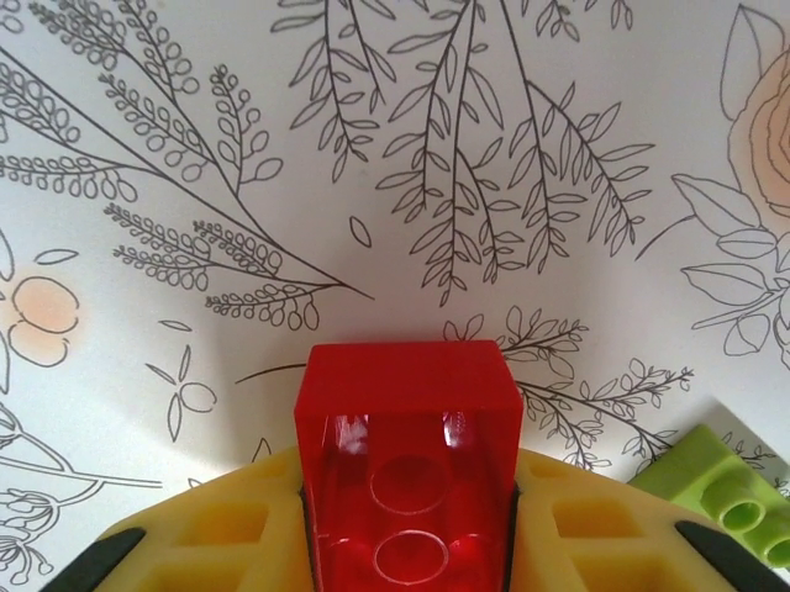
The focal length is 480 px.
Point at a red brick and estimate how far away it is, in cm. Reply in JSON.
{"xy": [407, 456], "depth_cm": 7.1}
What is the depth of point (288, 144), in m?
0.074
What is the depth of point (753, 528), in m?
0.094
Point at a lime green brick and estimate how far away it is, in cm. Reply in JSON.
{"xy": [722, 495], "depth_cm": 9.2}
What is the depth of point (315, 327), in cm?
8.5
